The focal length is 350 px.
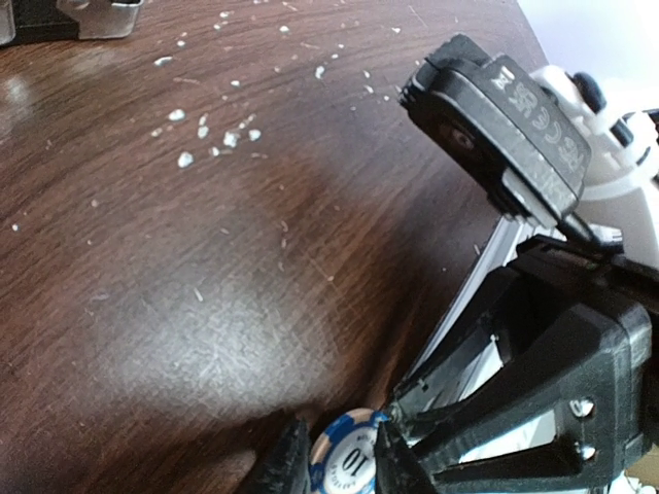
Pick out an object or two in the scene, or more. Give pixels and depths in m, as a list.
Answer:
- blue-and-white poker chip (348, 453): 0.100 m

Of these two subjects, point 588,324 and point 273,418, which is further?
point 273,418

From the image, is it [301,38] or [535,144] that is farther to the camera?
[301,38]

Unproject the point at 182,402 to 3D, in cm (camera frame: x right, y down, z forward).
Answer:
(-3.9, 3.7, 7.6)

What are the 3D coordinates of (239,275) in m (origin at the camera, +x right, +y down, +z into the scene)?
(-0.027, 0.005, 0.090)

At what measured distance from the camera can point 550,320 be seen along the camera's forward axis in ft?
0.338

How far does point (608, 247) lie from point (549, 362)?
60mm

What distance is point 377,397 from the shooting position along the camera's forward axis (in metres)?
0.117

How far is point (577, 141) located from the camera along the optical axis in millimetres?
69

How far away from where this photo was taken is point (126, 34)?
70 millimetres

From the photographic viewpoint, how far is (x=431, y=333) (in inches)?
5.47

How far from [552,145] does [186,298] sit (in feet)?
0.317

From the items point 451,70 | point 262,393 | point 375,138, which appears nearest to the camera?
point 451,70

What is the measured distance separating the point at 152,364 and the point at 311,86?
10.0cm

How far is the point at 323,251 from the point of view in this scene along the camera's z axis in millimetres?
108

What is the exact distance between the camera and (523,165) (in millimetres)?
72

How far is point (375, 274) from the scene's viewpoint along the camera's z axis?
12.1 centimetres
